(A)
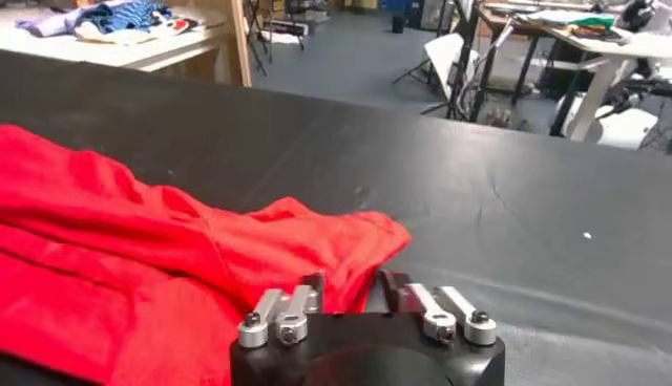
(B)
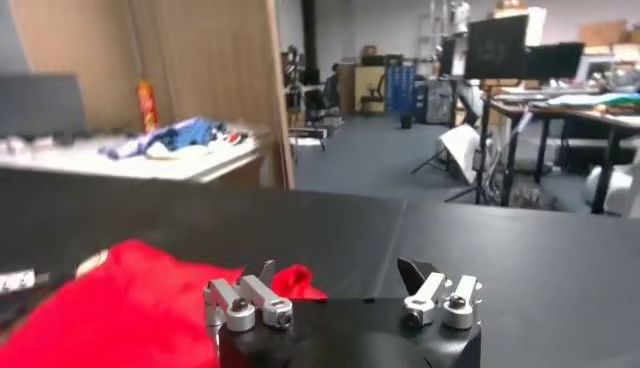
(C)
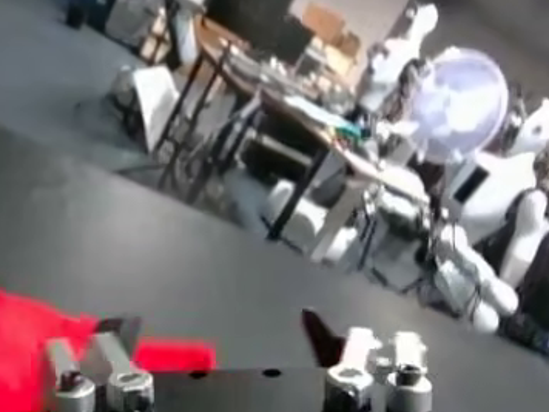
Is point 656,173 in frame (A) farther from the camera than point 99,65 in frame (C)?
Nope
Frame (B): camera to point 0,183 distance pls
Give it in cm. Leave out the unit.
74.8
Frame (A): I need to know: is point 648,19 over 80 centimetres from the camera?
Yep
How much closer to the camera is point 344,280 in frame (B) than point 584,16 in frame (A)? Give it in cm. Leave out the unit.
111.9
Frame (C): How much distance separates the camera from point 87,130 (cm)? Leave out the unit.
289.4
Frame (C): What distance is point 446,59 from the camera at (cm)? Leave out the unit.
165.6
